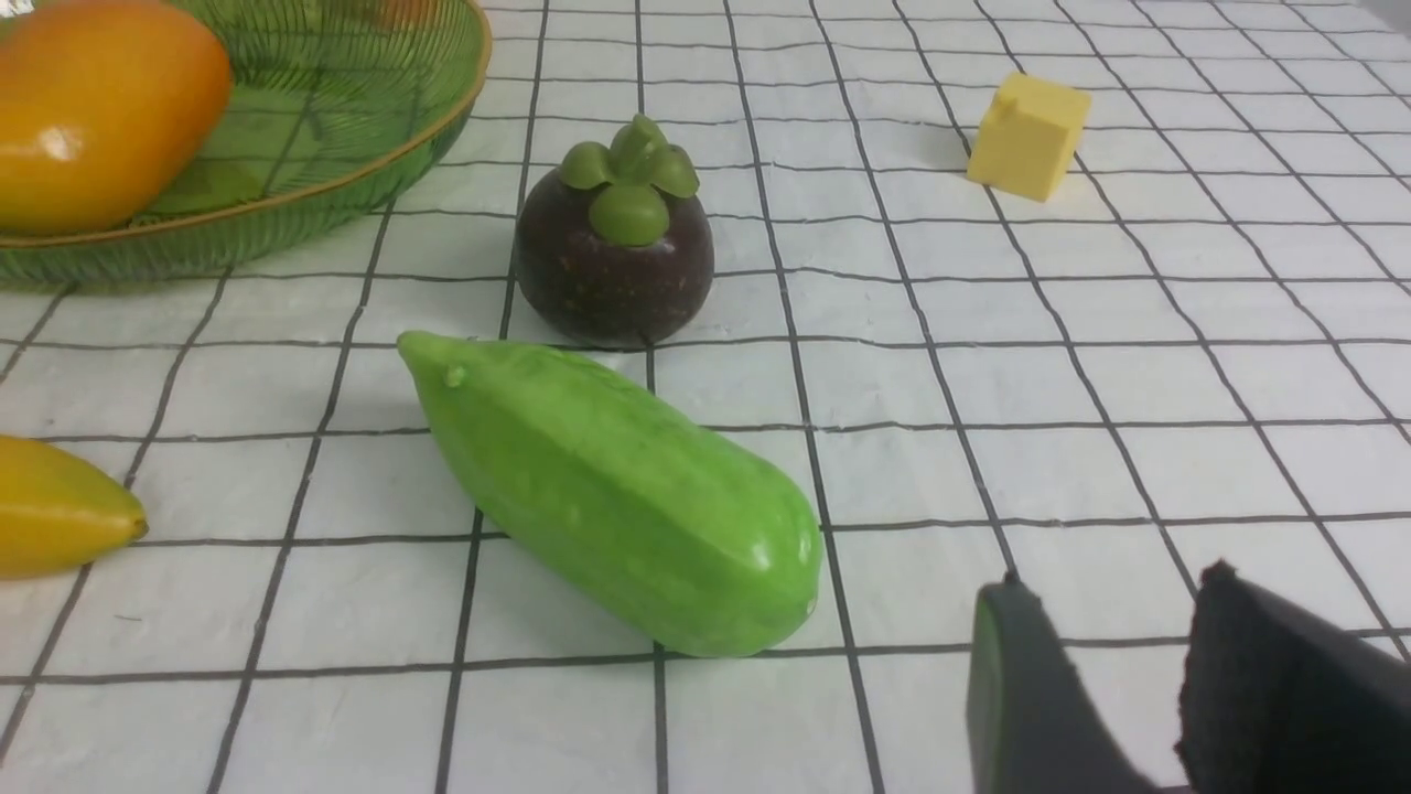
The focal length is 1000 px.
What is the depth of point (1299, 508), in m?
0.30
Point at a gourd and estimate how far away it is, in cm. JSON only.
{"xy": [618, 495], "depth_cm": 22.6}
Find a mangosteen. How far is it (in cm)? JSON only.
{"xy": [613, 249], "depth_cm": 30.5}
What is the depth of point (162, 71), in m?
0.37
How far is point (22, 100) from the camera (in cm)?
33.1
